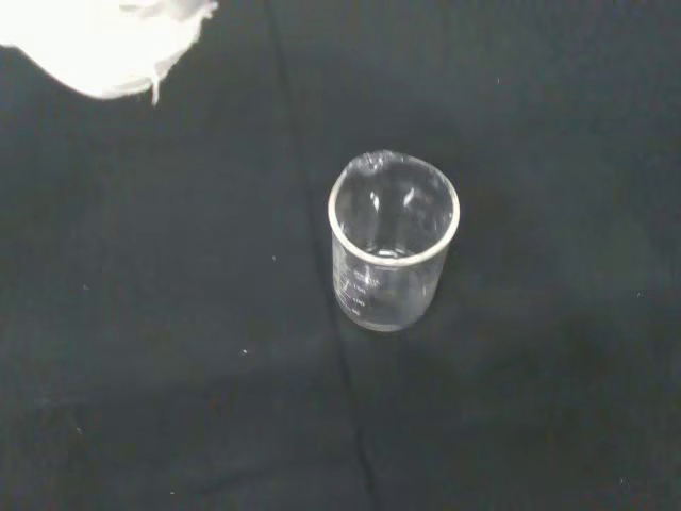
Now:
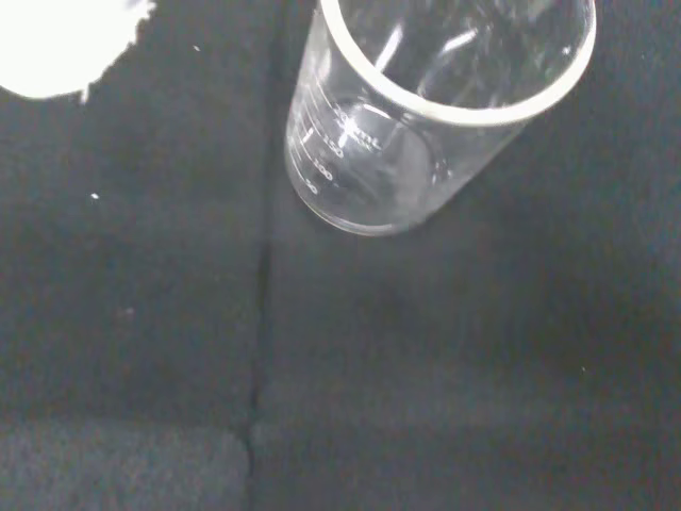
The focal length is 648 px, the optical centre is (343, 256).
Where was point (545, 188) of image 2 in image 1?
[495, 273]
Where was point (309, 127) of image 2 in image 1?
[344, 282]
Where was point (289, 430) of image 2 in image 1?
[383, 452]
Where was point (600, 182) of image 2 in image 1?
[528, 259]
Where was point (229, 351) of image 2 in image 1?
[336, 417]
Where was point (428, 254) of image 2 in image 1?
[435, 331]
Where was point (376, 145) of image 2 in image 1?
[381, 283]
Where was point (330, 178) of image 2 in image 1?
[363, 305]
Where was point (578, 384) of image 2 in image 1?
[548, 383]
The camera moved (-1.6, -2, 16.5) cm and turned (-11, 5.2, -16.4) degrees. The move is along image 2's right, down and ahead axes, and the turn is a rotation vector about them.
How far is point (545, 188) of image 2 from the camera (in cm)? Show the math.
Match in image 1: (495, 273)
Lens distortion: small
Without the rotation = (495, 273) rotated by (11, -5.2, 16.4) degrees = (442, 184)
Shift in x = 442 - 545 = -103 px
Pixels from centre = 442 - 343 = 99 px
Depth = (focal length * move right - pixels from centre * move ahead) / shift = (648 * (-1.6) - 99 * 16.5) / (-103) = (-1036.8 - 1633.5) / (-103) = -2670.3 / (-103) = 25.9 cm
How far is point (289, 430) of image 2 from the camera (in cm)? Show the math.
Match in image 1: (383, 452)
Lens distortion: small
Without the rotation = (383, 452) rotated by (11, -5.2, 16.4) degrees = (287, 319)
Shift in y = 319 - 430 = -111 px
Pixels from centre = 319 - 256 = 63 px
Depth = (focal length * move down - pixels from centre * move ahead) / shift = (648 * (-2) - 63 * 16.5) / (-111) = (-1296 - 1039.5) / (-111) = -2335.5 / (-111) = 21.0 cm
